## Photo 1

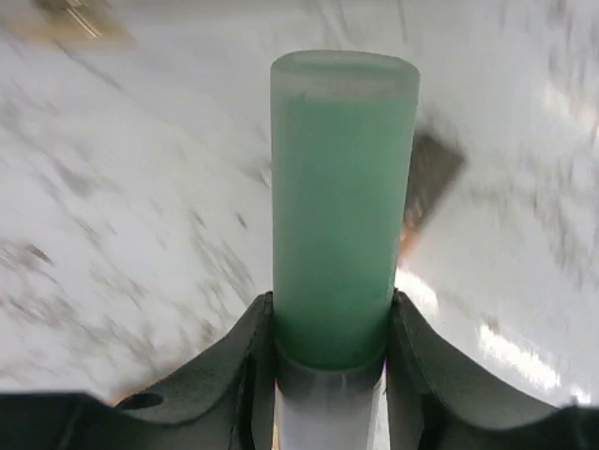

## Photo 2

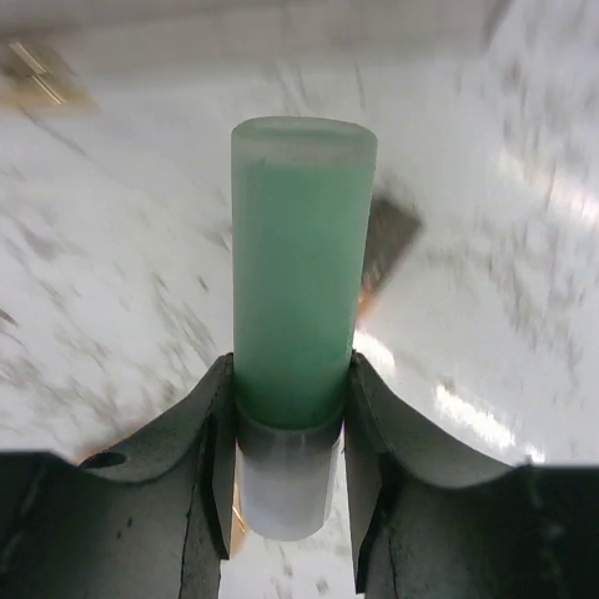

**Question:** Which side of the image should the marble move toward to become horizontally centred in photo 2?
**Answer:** Right.

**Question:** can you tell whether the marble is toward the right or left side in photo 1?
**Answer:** Left.

